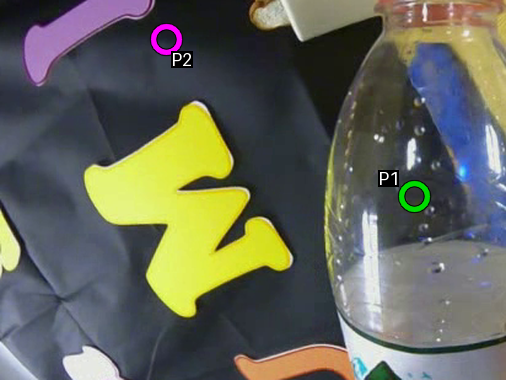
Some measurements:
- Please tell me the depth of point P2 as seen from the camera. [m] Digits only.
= 0.687
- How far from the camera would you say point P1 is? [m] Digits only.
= 0.077
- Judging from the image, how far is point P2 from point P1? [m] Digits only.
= 0.720
